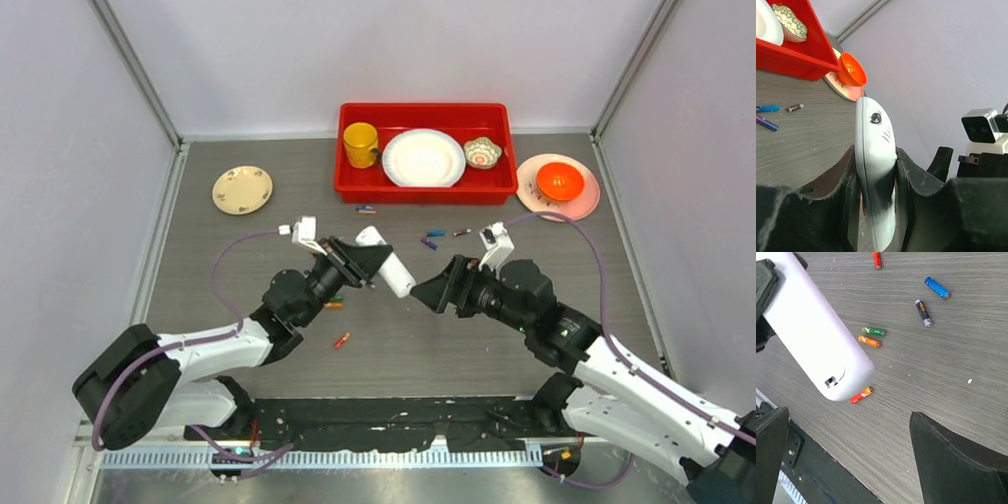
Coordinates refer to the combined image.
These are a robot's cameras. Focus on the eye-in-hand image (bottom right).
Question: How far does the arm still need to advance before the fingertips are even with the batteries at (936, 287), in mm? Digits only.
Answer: 217

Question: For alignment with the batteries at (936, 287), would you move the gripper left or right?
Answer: right

